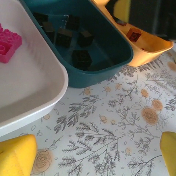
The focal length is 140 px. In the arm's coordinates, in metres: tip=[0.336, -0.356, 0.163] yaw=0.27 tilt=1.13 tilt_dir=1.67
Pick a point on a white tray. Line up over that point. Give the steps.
White tray: pixel (24, 84)
Where the gripper would land: (65, 169)
Offset right in the image ≈ -0.087 m
Offset up in the image ≈ 0.125 m
Image right, in the arm's axes = (cos(yaw), sin(yaw)) = (cos(0.27), sin(0.27)) = (0.964, 0.267)
Image up, in the arm's axes = (-sin(yaw), cos(yaw)) = (-0.267, 0.964)
Move = offset right * image right + offset up * image up = -0.087 * (0.964, 0.267) + 0.125 * (-0.267, 0.964) = (-0.117, 0.097) m
Target = tip + move = (0.336, -0.356) + (-0.117, 0.097) = (0.219, -0.259) m
Length of the move = sqrt((-0.117)^2 + 0.097^2) = 0.152 m
Lined up already (within 0.02 m)? 0.152 >= 0.02, so no
